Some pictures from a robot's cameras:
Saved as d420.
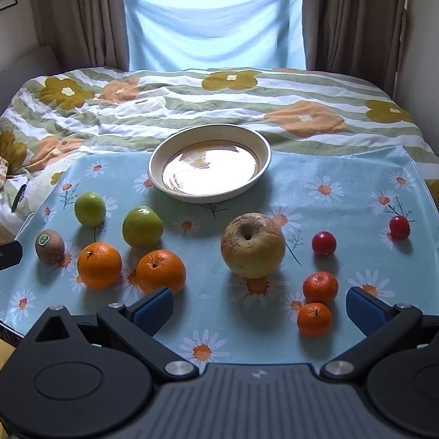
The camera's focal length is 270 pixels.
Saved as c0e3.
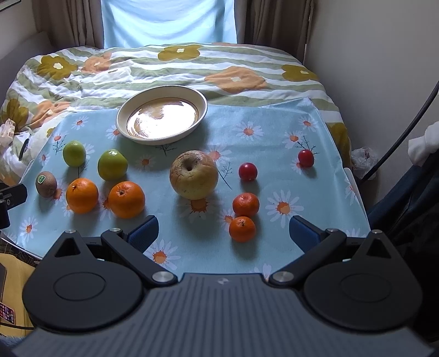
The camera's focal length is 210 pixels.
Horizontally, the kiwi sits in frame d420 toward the left.
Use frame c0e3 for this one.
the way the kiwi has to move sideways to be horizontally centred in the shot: right.
